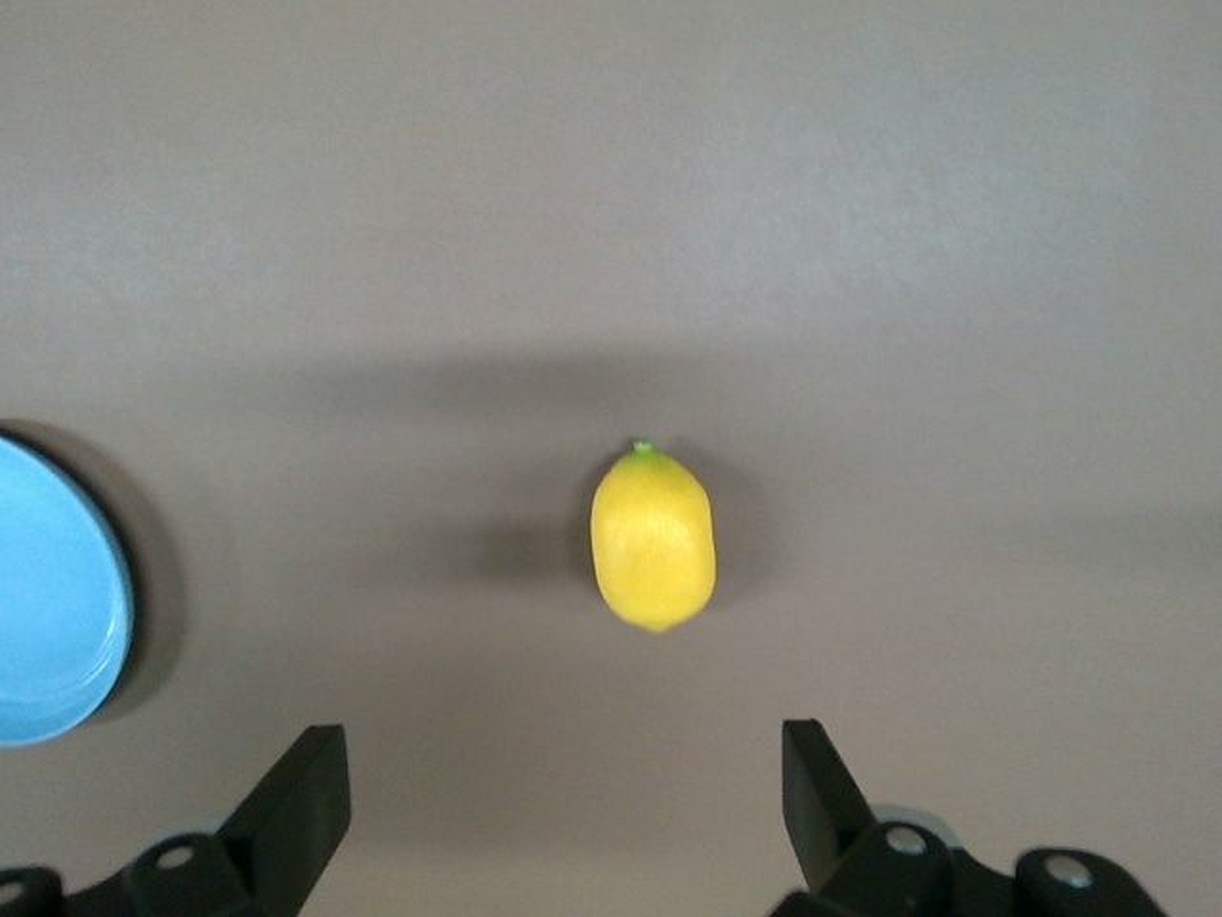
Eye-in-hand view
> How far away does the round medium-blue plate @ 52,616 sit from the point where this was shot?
44 centimeters
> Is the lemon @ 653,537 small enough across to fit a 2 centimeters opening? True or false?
false
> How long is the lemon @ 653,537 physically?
9 centimeters
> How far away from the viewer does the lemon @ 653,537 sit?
34 centimeters
